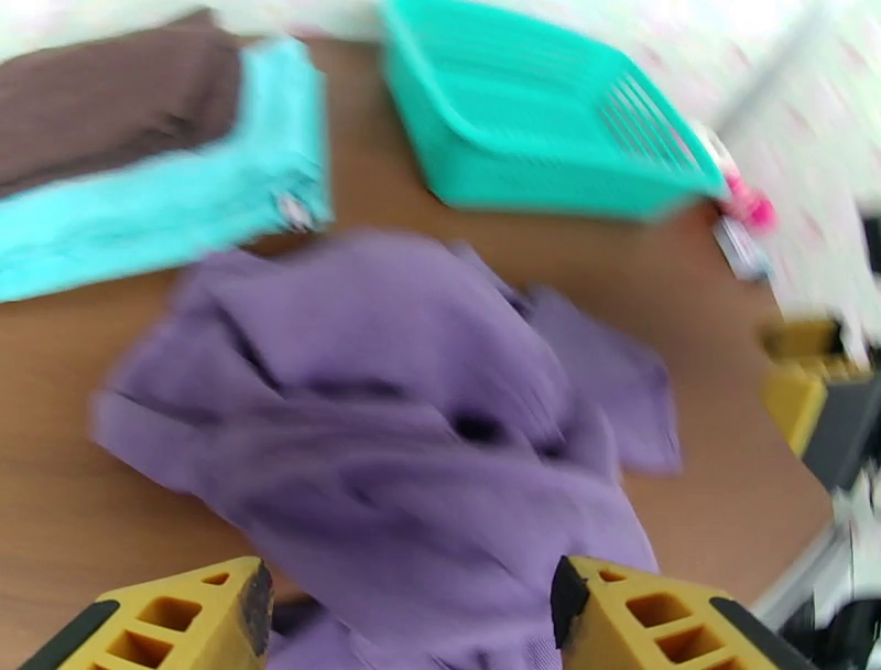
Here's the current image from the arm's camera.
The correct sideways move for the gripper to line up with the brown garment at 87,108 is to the left.
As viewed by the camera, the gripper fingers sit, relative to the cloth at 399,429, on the right.
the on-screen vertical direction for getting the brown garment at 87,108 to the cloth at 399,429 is down
